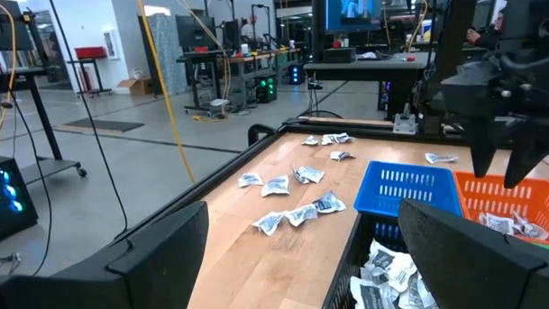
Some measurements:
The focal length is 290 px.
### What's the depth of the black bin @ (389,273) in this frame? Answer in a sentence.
The black bin @ (389,273) lies at roughly 27.8 centimetres from the camera.

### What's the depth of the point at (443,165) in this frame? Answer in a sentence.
The point at (443,165) lies at roughly 58.0 centimetres from the camera.

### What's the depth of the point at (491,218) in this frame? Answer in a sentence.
The point at (491,218) lies at roughly 37.3 centimetres from the camera.

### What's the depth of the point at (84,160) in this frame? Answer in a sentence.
The point at (84,160) lies at roughly 264.1 centimetres from the camera.

